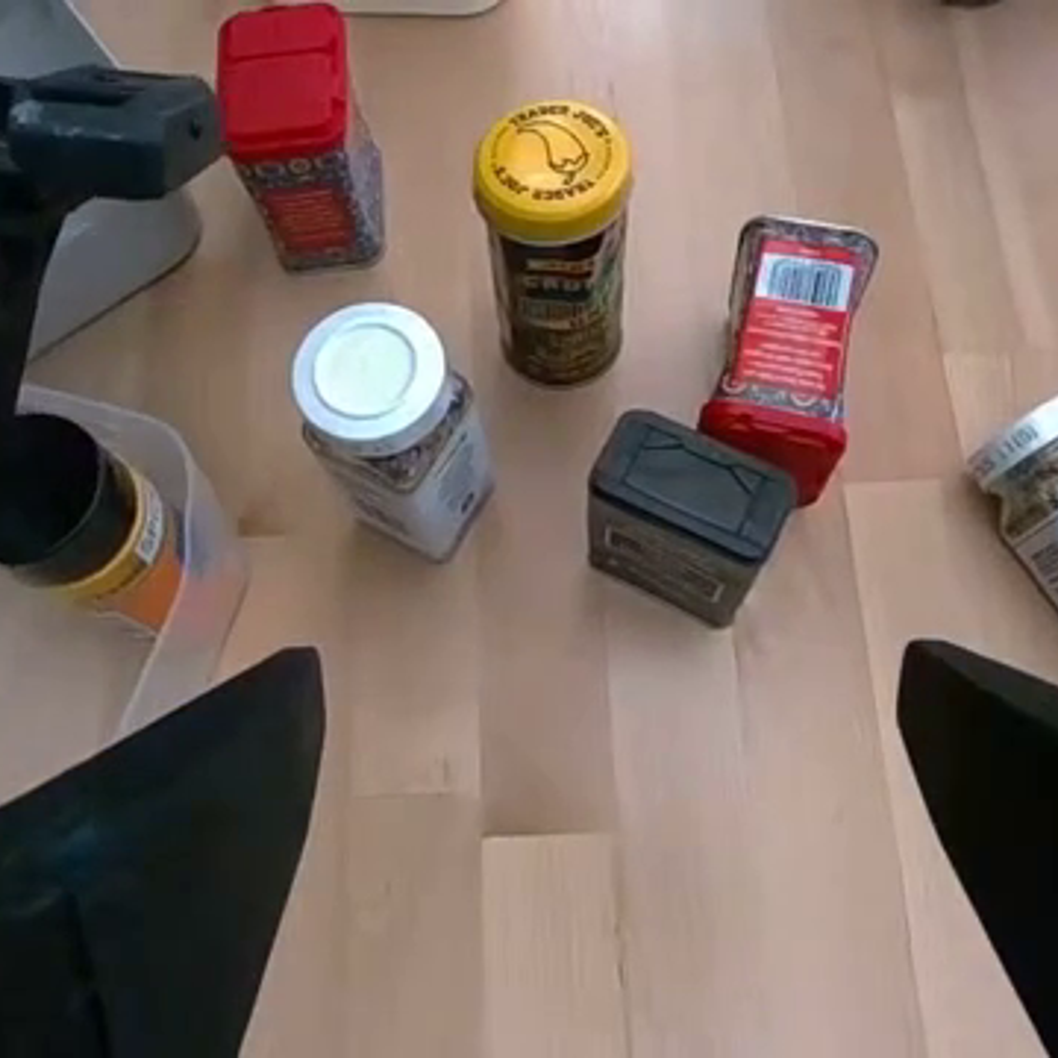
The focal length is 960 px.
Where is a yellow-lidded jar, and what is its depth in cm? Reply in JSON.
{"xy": [551, 236], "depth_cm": 29.3}
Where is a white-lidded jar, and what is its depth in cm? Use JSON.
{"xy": [380, 427], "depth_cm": 26.9}
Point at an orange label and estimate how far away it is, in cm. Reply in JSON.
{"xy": [74, 530], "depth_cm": 26.2}
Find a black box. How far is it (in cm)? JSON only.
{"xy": [683, 512], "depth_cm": 28.1}
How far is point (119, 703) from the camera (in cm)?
35.7
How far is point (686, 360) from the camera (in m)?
0.388
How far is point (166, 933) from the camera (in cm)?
6.9
